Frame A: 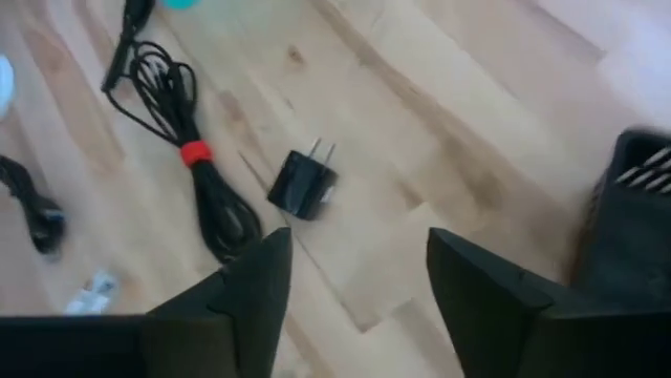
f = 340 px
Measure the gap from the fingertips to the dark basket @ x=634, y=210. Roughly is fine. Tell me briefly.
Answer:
0.18 m in a straight line.
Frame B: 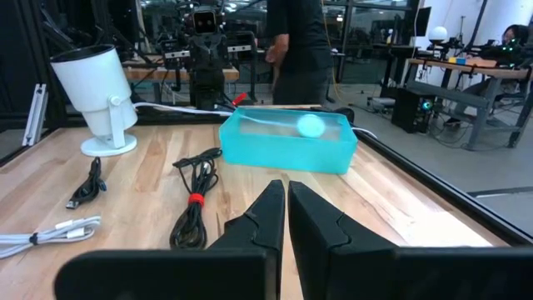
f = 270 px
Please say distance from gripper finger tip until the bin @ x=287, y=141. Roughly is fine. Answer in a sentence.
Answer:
It measures 0.36 m.
